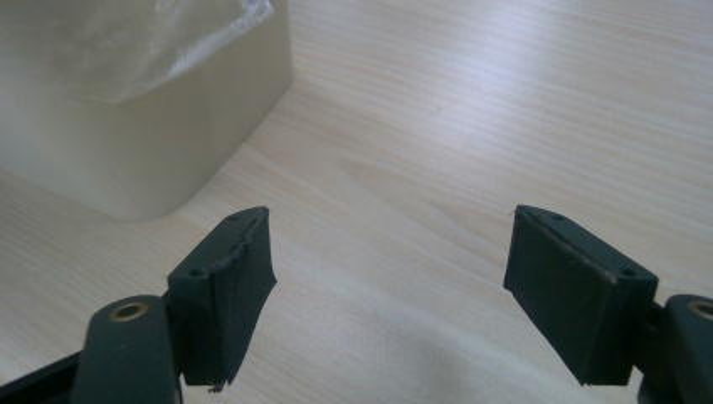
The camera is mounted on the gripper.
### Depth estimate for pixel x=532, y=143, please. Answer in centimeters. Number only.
20.3

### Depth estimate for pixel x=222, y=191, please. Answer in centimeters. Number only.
17.9

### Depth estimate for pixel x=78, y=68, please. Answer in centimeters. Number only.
10.7

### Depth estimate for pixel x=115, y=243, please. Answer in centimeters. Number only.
16.1

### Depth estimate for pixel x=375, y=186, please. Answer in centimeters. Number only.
18.3

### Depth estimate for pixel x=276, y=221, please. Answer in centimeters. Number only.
16.9

